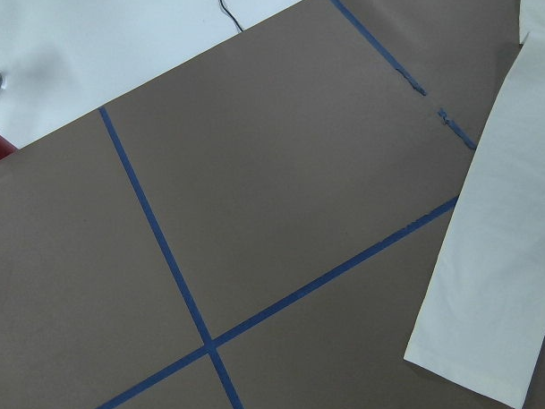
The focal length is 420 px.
Relative to the camera, the spot at pixel (x=117, y=234) sits at a depth of 21 inches.
Between the spot at pixel (x=500, y=232) and the spot at pixel (x=140, y=360), the distance is 17 inches.
A straight line from the spot at pixel (x=117, y=234) to the spot at pixel (x=175, y=48) would be 17 inches long.
As the crow flies, the spot at pixel (x=191, y=21) to the spot at pixel (x=488, y=121) is 23 inches.
The range from the camera to the spot at pixel (x=500, y=232) is 19 inches.
The range from the camera to the spot at pixel (x=191, y=21) is 33 inches.
Measured from the camera, the farther of the spot at pixel (x=140, y=360) and the spot at pixel (x=175, y=48) is the spot at pixel (x=175, y=48).
